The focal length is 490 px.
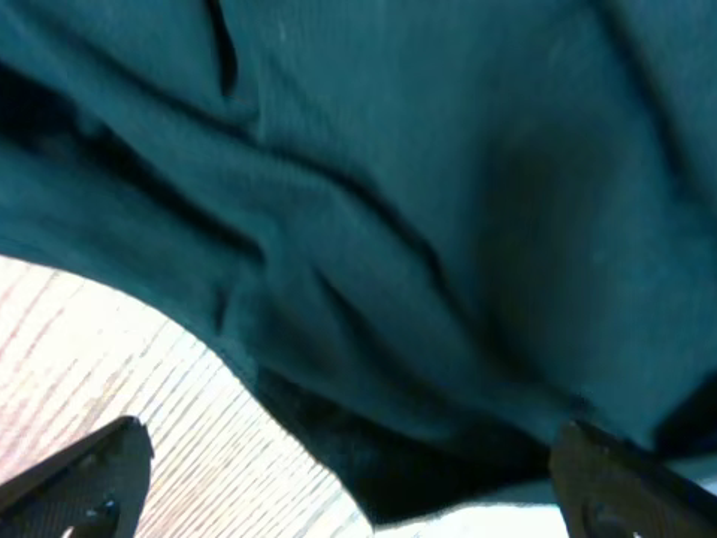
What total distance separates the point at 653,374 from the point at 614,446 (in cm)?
8.5

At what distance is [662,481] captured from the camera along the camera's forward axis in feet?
0.219

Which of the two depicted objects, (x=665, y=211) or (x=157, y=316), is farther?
(x=157, y=316)

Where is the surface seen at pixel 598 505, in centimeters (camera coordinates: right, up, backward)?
(3.9, -3.9, -8.0)

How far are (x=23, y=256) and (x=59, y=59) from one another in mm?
71

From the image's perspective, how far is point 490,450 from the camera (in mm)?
167

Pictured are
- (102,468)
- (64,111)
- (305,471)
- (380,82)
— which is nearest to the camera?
(102,468)

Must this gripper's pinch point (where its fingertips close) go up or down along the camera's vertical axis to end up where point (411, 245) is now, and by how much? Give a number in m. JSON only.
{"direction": "up", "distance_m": 0.042}

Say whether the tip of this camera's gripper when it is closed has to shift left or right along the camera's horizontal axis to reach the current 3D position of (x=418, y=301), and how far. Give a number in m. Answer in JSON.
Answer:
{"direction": "right", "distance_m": 0.021}

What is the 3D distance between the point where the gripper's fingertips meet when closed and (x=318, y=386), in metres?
0.070

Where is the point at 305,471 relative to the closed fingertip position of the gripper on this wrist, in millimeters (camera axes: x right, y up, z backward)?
(-18, -42, -88)

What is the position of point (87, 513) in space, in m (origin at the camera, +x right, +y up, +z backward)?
(-0.042, -0.038, -0.074)

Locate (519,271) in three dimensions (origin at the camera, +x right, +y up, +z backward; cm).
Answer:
(4.9, -0.1, -14.8)

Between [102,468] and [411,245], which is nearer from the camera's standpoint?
[102,468]

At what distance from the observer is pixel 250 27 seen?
5.27 inches

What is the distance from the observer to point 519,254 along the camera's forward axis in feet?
0.481

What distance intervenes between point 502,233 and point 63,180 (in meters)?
0.140

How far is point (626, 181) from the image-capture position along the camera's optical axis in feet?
0.443

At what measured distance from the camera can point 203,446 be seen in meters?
0.186

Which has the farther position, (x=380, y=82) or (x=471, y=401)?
(x=471, y=401)

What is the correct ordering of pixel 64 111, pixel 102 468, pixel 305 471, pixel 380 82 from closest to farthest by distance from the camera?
pixel 102 468
pixel 380 82
pixel 64 111
pixel 305 471

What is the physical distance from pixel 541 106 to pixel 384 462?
0.126 meters

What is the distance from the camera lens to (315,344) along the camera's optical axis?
0.526 feet

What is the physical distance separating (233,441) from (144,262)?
0.248 feet

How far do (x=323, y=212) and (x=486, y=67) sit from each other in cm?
6.1

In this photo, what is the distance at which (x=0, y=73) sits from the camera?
0.500ft

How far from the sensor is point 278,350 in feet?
0.528
